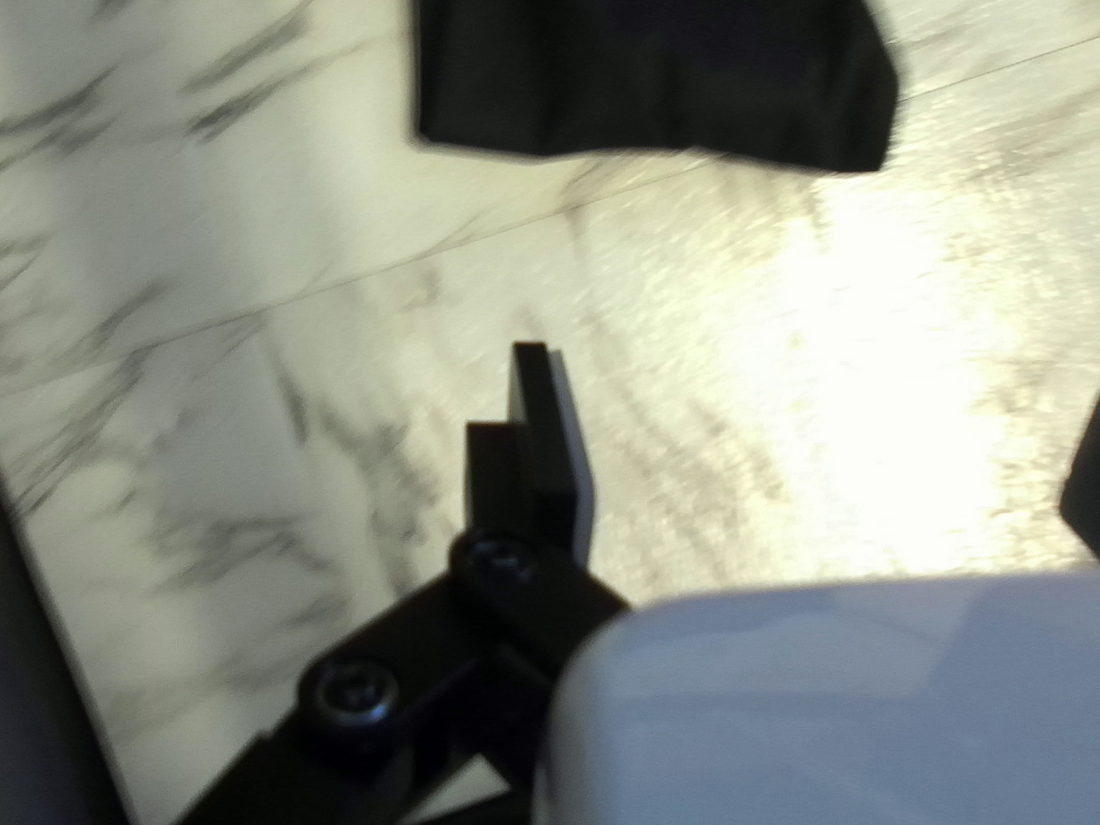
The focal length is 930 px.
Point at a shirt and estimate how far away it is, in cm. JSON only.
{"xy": [652, 34], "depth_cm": 45.8}
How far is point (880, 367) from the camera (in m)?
0.522
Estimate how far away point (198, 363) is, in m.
0.497
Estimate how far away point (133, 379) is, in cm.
49.5
